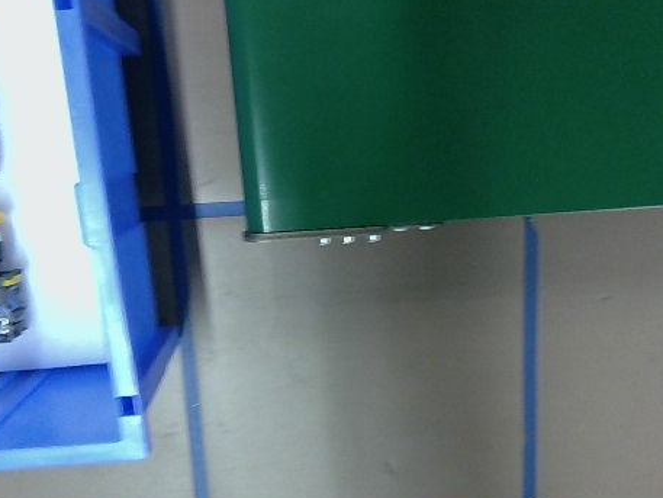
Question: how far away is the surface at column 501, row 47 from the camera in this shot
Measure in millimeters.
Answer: 382 mm

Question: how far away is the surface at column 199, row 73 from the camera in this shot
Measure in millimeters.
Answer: 434 mm

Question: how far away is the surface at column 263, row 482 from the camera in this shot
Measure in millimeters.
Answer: 480 mm

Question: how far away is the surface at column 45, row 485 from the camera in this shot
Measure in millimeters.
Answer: 467 mm

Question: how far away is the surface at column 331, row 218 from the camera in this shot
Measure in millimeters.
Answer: 385 mm

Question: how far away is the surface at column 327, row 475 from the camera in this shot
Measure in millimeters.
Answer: 483 mm

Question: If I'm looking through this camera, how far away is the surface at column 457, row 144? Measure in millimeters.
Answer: 386 mm

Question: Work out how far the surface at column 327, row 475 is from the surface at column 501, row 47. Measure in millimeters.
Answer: 308 mm

